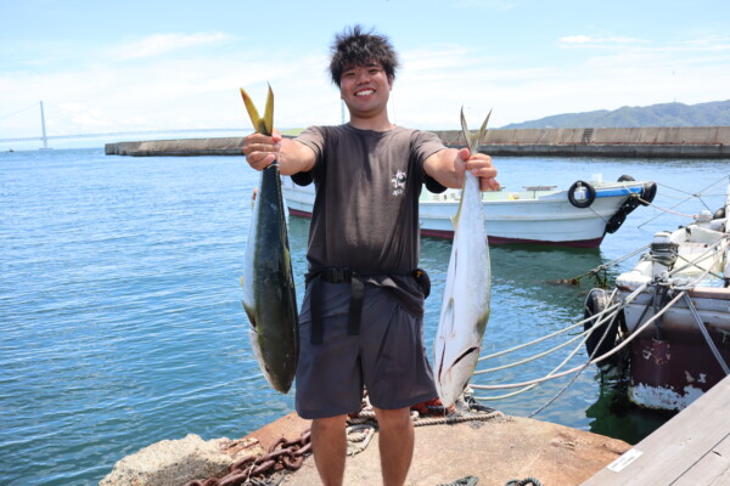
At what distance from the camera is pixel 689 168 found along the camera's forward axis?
34938mm

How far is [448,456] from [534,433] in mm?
757

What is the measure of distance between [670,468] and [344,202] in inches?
73.6

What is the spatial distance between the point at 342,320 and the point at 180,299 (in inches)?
376

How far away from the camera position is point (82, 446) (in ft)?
20.5

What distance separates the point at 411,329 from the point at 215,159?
240ft

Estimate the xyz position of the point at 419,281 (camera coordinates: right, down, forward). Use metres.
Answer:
(0.27, 0.19, 2.90)

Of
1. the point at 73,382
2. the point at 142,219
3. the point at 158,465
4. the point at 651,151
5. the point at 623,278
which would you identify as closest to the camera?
the point at 158,465

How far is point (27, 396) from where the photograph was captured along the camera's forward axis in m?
7.45

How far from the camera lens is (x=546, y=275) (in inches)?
537

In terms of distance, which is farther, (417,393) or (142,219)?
(142,219)

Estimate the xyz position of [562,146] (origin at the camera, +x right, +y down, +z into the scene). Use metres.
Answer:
(16.72, -8.18, 49.47)

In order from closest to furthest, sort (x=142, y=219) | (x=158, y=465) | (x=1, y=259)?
(x=158, y=465) → (x=1, y=259) → (x=142, y=219)

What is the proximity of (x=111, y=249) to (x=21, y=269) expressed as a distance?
2.55 m

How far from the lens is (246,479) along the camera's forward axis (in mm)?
3854

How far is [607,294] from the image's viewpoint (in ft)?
22.5

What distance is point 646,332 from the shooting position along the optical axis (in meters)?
5.89

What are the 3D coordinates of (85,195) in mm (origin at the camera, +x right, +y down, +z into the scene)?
(-15856, -2729, 33219)

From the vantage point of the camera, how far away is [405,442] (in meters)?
2.88

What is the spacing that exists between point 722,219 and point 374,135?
10.9 metres

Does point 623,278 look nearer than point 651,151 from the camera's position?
Yes

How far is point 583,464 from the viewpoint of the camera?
153 inches

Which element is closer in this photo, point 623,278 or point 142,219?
point 623,278
